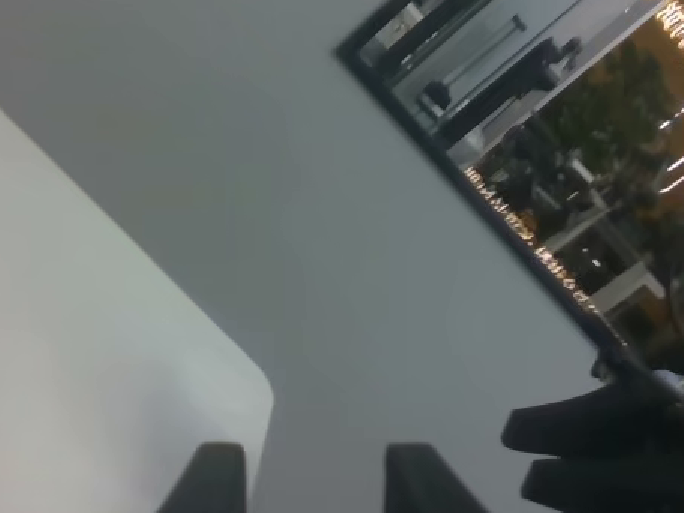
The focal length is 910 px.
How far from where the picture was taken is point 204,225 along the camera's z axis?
1.206 meters

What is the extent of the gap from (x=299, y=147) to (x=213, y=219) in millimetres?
152

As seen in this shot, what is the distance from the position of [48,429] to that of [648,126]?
87.6 centimetres

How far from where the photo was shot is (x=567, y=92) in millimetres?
1136

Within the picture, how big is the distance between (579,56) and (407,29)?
0.693 feet

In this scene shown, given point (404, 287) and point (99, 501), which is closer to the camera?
point (99, 501)

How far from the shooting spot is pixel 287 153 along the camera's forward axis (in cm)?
117.0

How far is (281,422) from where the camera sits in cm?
129.8

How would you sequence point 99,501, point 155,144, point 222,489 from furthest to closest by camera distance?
point 155,144, point 99,501, point 222,489

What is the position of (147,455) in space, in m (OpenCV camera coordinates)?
(-0.121, 0.124, 0.568)

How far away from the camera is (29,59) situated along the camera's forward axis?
44.41 inches

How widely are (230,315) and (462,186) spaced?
1.183 feet

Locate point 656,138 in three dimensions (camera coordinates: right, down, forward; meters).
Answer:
(0.389, -0.146, 1.153)

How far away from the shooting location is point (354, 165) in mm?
1172

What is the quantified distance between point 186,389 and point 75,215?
0.513 feet

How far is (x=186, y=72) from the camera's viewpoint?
113.8 cm

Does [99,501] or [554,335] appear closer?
[99,501]

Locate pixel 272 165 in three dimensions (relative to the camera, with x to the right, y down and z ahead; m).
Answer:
(-0.091, -0.118, 1.176)

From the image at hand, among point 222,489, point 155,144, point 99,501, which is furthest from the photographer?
point 155,144

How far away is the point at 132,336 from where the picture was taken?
635mm

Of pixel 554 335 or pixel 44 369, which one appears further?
pixel 554 335

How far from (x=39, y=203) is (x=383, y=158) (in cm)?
59.2

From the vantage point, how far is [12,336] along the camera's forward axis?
1.755ft
